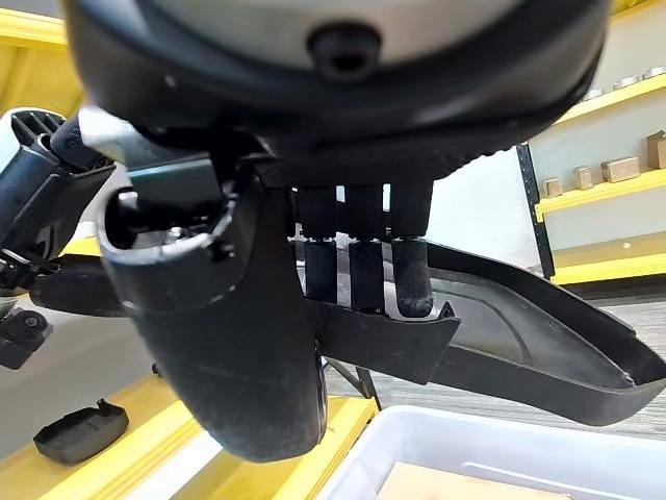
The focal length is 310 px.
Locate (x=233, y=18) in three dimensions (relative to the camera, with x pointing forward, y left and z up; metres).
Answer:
(0.040, 0.012, 0.031)

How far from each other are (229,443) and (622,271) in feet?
5.629

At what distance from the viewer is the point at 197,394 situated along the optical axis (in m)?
0.072

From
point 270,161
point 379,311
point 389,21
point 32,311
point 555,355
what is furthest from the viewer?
point 32,311

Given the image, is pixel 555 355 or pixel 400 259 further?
pixel 555 355

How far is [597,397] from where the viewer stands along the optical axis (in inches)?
5.25

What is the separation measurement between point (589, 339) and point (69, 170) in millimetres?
327

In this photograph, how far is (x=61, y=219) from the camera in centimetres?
18.7

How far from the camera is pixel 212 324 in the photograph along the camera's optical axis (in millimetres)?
64

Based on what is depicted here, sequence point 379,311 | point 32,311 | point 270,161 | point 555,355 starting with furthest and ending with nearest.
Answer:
1. point 32,311
2. point 555,355
3. point 379,311
4. point 270,161

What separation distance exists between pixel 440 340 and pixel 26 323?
0.937 feet

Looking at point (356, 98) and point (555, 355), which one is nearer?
point (356, 98)

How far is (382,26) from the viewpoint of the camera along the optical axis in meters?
0.042

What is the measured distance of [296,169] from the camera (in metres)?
0.065

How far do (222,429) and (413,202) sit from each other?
0.086 m

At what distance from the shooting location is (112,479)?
529 millimetres

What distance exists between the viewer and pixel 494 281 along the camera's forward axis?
0.777ft

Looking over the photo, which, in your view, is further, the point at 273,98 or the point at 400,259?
the point at 400,259

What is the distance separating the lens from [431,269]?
24.1 cm

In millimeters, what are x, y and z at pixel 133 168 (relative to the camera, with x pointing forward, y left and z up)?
(56, 35, 16)

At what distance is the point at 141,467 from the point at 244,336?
688 millimetres

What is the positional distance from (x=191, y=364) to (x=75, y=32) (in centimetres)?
5.9

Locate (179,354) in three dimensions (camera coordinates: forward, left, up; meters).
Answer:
(0.066, 0.032, -0.020)
